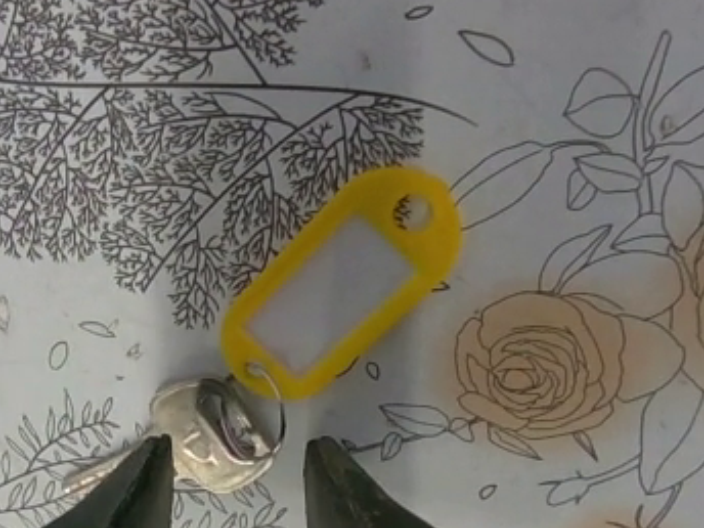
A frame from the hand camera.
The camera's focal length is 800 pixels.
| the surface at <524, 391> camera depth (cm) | 13.6 |
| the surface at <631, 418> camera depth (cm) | 13.3 |
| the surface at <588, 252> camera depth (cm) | 12.8 |
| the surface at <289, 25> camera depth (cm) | 13.0 |
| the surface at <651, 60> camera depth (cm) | 11.9 |
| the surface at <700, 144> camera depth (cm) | 12.1 |
